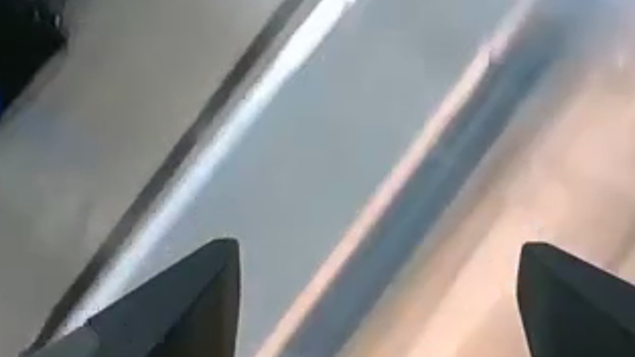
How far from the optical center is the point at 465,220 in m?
0.358

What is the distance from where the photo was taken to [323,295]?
36.3 centimetres

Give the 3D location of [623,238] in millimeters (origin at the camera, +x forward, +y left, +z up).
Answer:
(307, -145, -28)

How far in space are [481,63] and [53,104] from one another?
2.352m

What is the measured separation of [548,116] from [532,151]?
0.070 ft

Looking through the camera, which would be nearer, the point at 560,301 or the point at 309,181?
the point at 560,301

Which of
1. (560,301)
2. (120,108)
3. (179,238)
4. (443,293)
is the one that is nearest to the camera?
(560,301)

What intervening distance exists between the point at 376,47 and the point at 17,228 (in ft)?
7.356

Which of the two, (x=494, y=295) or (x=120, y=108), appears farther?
(x=120, y=108)

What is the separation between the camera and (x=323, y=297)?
36.4 cm

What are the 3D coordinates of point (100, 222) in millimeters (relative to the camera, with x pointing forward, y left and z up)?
(1995, 654, -130)

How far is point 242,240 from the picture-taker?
0.294 metres

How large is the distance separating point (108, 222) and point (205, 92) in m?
0.485

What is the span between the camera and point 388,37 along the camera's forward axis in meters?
0.274

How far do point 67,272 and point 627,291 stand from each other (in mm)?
2077

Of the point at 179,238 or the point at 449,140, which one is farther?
the point at 449,140

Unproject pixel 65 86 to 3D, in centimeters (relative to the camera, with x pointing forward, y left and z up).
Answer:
(243.5, 93.0, 34.3)

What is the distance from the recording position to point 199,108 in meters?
1.932

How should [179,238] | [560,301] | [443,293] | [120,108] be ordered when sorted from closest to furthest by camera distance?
[560,301], [179,238], [443,293], [120,108]

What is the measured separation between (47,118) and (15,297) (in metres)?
0.677

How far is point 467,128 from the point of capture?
0.359 metres

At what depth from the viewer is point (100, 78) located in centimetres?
232.3

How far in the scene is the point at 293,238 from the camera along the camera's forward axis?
31.6 centimetres
